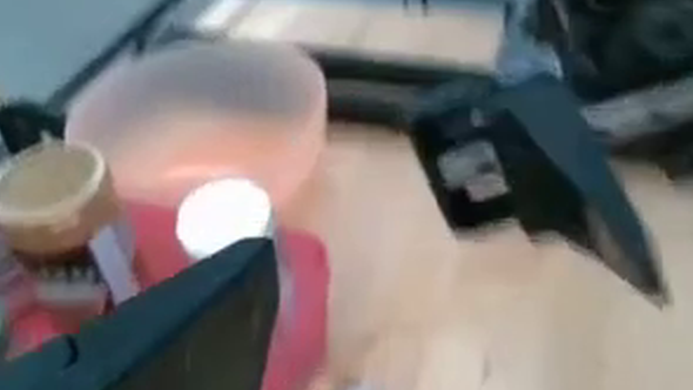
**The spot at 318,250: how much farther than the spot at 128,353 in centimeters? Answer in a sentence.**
Subtracting the depth of the spot at 128,353 from that of the spot at 318,250 gives 33.3 cm.

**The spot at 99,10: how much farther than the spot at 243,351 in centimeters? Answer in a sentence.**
Subtracting the depth of the spot at 243,351 from that of the spot at 99,10 gives 249.3 cm.

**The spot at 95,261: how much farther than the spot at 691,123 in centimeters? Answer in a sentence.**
Subtracting the depth of the spot at 691,123 from that of the spot at 95,261 gives 16.6 cm.

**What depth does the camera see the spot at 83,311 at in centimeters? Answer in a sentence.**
The distance from the camera to the spot at 83,311 is 42.7 cm.

